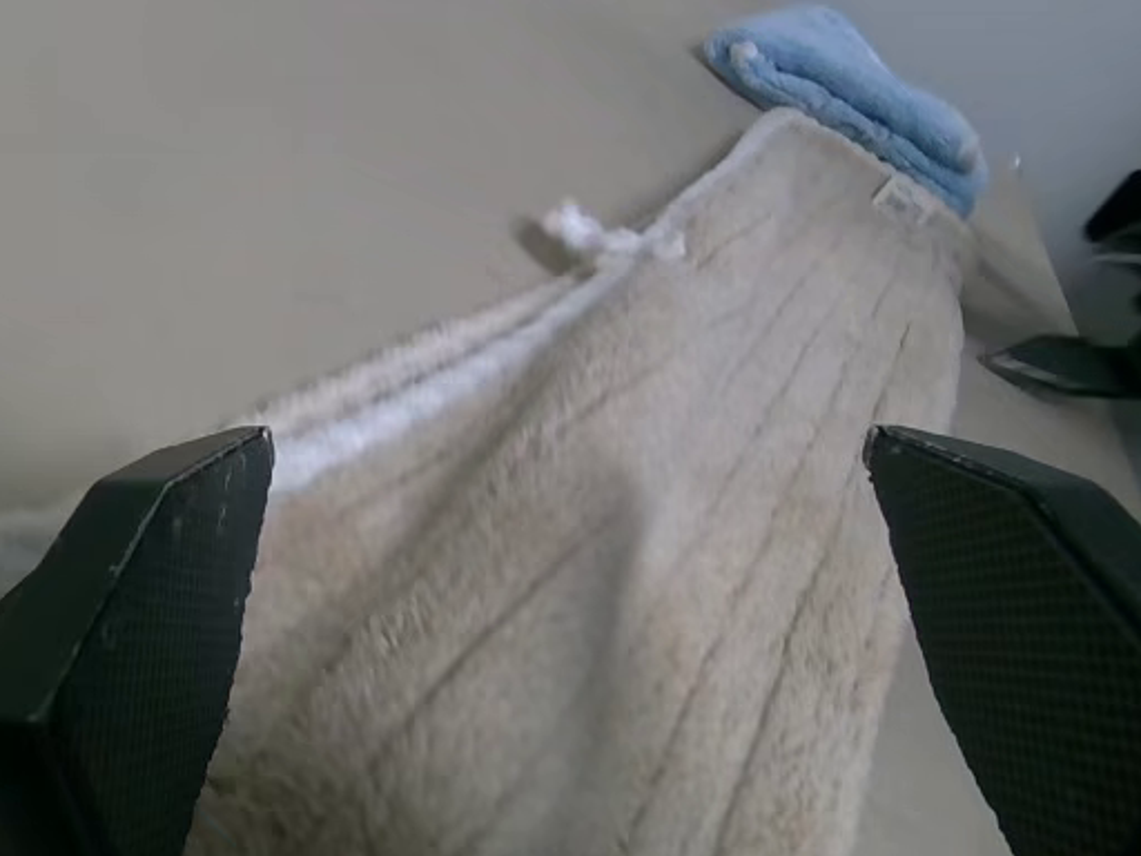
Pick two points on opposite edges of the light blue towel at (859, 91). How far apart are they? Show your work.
Physical size ≈ 14.7 cm
Edge pixels: (737, 24), (983, 160)
Size in pixels = √((983 - 737)² + (160 - 24)²) = 281 px
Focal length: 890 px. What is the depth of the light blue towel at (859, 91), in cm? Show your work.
Distance from the camera = focal length · physical size / size in pixels = 890 · 14.7 / 281 = 46.6 cm
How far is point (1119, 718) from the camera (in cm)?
6.2
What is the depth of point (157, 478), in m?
0.076
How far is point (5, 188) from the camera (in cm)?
15.5
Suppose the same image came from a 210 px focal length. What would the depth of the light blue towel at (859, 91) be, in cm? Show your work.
Distance from the camera = focal length · physical size / size in pixels = 210 · 14.7 / 281 = 11.0 cm
